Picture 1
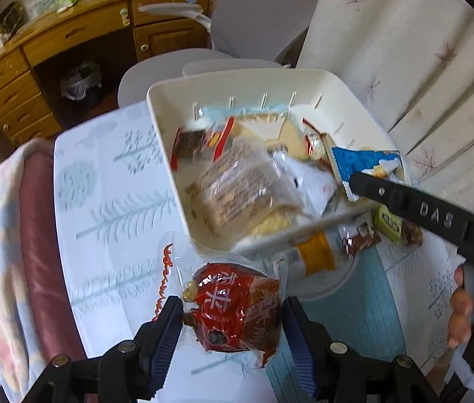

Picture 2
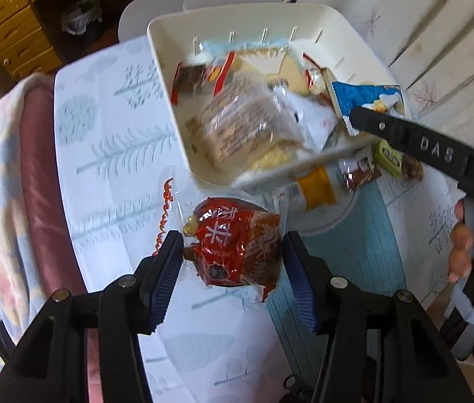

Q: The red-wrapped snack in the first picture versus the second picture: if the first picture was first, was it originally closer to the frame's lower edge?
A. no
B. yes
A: B
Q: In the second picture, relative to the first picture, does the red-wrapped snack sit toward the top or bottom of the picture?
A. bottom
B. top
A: B
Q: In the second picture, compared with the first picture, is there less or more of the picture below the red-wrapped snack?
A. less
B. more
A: B
